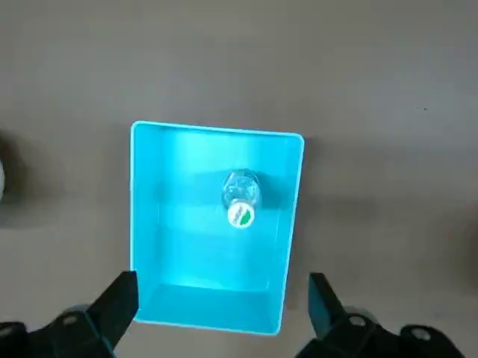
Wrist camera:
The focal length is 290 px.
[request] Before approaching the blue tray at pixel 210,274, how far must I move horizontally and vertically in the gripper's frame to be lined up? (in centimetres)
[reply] 5.6 left / 17.5 down
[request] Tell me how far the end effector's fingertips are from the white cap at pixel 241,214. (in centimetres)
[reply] 19.3
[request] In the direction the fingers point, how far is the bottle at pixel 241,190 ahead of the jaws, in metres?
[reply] 0.251
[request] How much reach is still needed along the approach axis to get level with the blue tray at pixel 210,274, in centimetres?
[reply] 38.2
